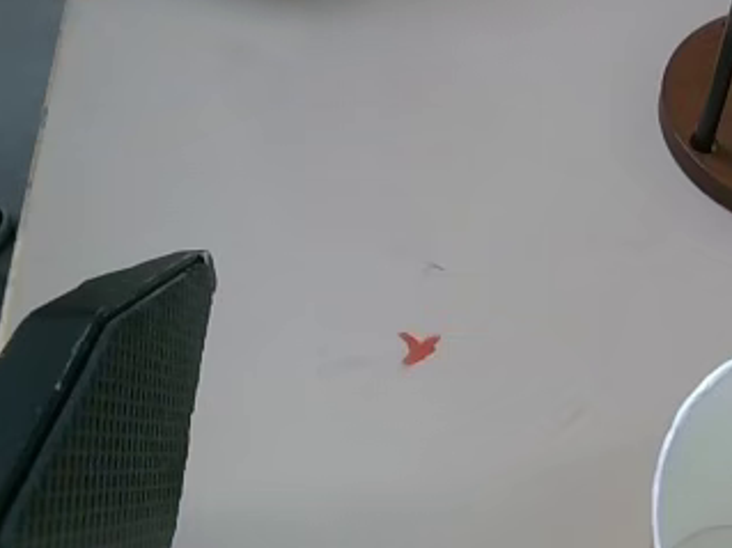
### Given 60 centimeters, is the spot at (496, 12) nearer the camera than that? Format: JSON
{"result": true}

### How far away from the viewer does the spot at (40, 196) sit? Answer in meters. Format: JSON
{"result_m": 0.324}

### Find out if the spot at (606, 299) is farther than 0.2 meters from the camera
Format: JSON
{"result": true}

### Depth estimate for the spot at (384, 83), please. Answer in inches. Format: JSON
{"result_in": 13.3}

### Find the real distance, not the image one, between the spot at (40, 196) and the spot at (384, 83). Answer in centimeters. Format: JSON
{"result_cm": 12.9}

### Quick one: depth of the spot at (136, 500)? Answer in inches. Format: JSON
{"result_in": 3.2}

